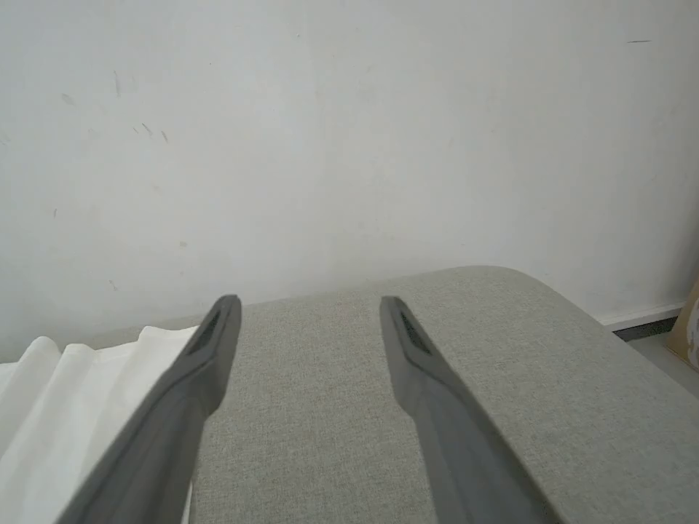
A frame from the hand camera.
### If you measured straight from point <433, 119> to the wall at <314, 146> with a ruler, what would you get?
approx. 176 mm

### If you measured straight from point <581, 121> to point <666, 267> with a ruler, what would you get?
approx. 394 mm

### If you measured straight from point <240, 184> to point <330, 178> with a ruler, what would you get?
approx. 129 mm

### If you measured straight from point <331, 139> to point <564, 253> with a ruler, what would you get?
approx. 481 mm

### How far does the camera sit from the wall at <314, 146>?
approx. 507 mm

